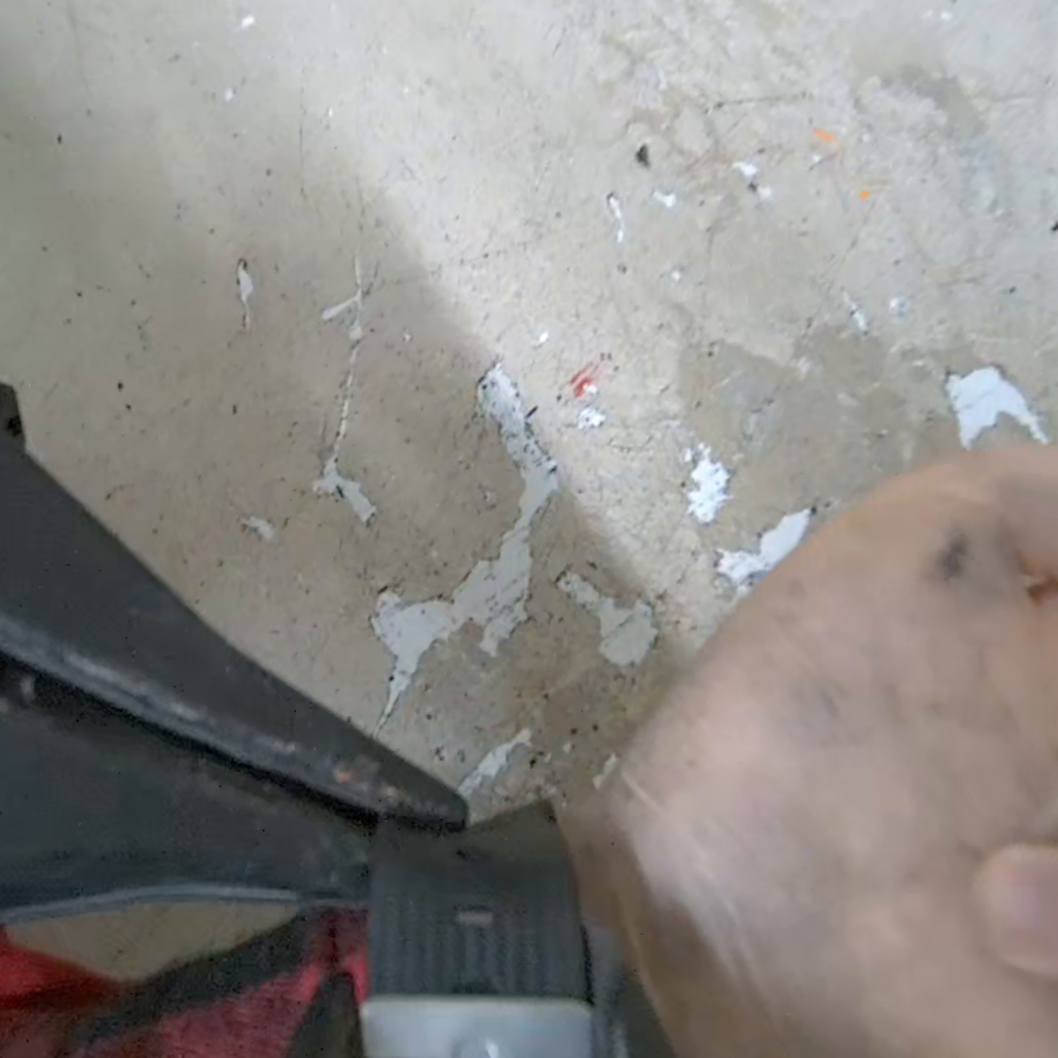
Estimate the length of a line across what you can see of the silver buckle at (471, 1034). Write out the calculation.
True size ≈ 2.1 cm
Opposite edges: (362, 1033), (593, 1036)
Size in pixels = √((593 - 362)² + (1036 - 1033)²) = 231 px
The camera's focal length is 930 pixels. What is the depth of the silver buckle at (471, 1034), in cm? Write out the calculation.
Distance = focal length · true size / size in pixels = 930 · 2.1 / 231 = 8.5 cm
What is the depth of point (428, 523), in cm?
20.6
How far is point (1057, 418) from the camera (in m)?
0.204
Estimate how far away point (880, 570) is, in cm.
11.3
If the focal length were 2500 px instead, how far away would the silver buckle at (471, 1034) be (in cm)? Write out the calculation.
Distance = focal length · true size / size in pixels = 2500 · 2.1 / 231 = 22.7 cm
